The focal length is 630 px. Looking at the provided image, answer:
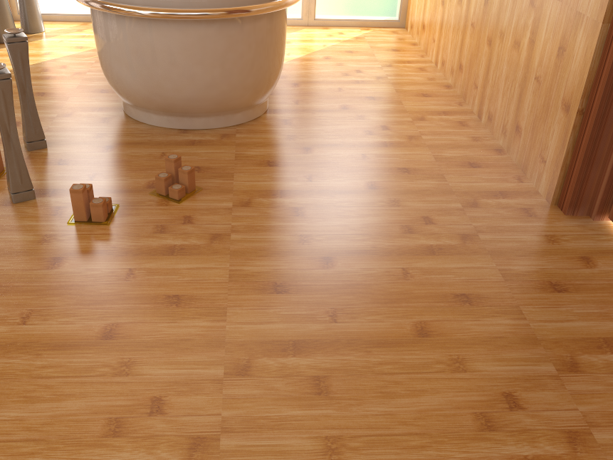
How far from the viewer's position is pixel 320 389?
4.97ft

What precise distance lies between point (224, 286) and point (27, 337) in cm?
55

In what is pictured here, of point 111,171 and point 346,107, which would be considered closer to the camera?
point 111,171

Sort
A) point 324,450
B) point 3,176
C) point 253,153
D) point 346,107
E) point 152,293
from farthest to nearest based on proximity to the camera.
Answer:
point 346,107 > point 253,153 > point 3,176 > point 152,293 > point 324,450

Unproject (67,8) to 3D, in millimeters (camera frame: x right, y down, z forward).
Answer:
(-1662, -1546, 4332)

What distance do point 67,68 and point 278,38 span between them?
1.43 meters

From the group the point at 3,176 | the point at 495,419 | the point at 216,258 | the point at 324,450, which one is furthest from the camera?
the point at 3,176

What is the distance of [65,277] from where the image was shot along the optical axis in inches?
72.4

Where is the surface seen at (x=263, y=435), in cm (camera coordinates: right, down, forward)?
(-10, 45, 139)

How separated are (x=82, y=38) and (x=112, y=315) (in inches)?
112

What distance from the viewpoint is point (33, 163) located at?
2457 millimetres

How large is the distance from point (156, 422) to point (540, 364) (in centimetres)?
96

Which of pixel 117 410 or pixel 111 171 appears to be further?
pixel 111 171

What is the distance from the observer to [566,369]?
1.62 metres

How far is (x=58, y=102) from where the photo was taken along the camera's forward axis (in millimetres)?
3021

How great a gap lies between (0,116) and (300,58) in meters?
2.12

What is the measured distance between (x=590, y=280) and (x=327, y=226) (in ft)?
2.74

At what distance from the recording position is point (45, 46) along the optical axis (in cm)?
381

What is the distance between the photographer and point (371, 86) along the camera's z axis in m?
3.42

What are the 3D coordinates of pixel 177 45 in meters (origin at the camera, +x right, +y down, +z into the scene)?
(-0.51, -0.73, 2.46)

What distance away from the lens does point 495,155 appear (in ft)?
8.92

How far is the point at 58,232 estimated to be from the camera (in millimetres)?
2043

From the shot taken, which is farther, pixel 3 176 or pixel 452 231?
pixel 3 176
